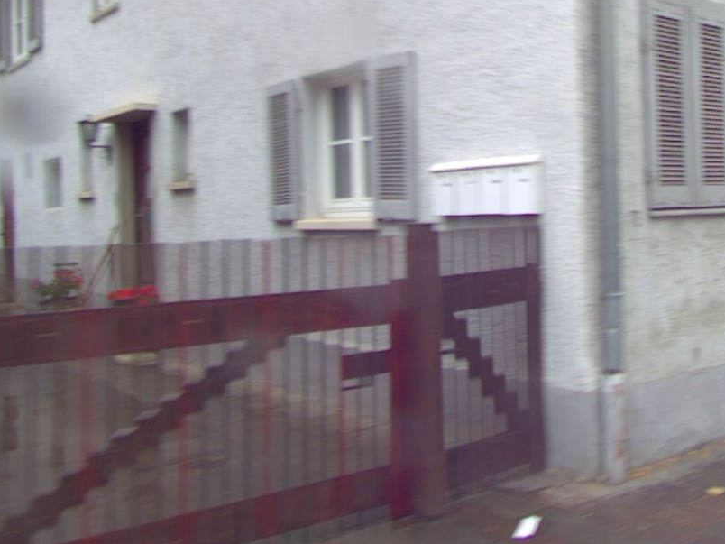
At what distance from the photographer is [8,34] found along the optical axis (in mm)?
15043

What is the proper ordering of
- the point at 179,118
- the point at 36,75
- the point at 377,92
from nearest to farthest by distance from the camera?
the point at 377,92, the point at 179,118, the point at 36,75

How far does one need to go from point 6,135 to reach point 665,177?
12848 mm

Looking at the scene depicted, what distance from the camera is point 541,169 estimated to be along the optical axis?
486 cm

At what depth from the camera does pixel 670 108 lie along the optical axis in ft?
16.4

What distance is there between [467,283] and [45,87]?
412 inches

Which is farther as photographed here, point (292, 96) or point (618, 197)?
point (292, 96)

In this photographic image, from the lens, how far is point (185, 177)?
31.0 feet

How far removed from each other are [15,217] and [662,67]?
1236 centimetres

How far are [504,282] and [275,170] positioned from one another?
3.25 m

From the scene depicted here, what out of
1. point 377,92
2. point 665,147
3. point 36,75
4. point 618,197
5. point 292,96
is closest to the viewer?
point 618,197

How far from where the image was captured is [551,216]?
4837mm

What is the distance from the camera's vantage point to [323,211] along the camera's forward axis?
723cm

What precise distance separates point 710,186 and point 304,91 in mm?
3302

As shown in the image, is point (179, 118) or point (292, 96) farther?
point (179, 118)

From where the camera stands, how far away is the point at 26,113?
14.2m

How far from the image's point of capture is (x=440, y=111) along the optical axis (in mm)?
5612

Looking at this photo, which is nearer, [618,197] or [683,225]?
[618,197]

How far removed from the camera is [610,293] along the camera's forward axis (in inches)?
183

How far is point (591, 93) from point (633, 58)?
1.37 ft

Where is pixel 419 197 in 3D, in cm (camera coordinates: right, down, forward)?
(39, -47, 585)

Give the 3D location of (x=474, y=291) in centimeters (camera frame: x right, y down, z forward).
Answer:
(58, 9, 457)

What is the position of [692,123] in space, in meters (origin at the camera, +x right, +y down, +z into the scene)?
(1.97, -0.85, 5.11)
